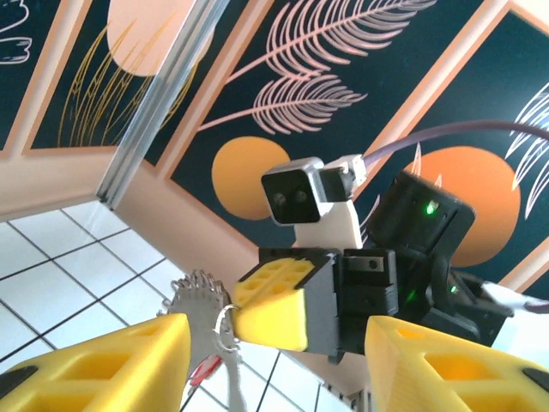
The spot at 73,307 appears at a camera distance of 19 inches.
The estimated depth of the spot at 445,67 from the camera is 23 inches.
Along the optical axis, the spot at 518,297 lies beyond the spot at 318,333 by 5 inches.
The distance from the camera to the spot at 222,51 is 27 inches.
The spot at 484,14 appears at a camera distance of 22 inches.
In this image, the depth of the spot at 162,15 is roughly 23 inches.
